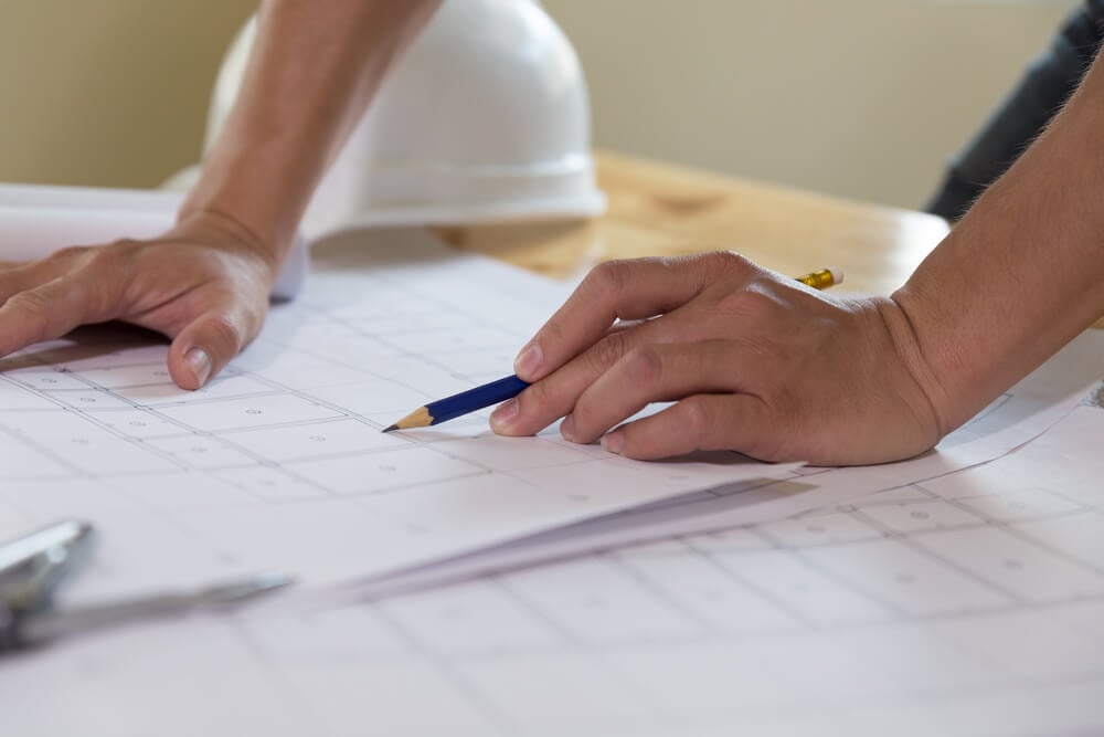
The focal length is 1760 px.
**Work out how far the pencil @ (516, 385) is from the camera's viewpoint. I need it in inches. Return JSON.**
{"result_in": 24.1}

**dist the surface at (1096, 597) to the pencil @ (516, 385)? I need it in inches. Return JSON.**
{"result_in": 8.2}

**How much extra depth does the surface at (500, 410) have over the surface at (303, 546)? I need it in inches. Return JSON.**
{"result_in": 4.3}

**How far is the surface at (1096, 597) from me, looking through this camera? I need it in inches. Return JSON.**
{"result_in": 20.1}

